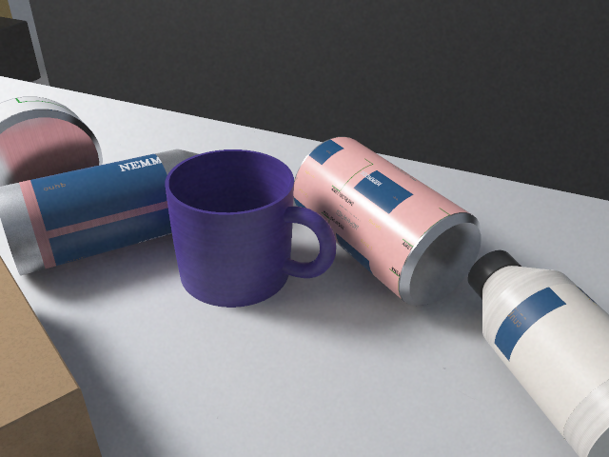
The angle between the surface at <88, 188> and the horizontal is 28°.
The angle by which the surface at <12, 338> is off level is 0°.
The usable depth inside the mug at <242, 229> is 6.6 centimetres.
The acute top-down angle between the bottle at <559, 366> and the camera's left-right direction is 71°.
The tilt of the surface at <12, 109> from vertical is 82°.
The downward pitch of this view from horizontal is 35°.
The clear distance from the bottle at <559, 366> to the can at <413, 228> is 1.0 centimetres.
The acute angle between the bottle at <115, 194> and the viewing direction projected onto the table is 59°.
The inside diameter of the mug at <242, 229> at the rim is 7.2 centimetres.
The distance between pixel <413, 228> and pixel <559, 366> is 10.3 centimetres.
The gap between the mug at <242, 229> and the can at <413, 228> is 1.9 centimetres.
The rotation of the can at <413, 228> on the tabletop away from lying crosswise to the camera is 56°.
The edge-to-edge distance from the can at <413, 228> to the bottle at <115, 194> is 2.9 centimetres.
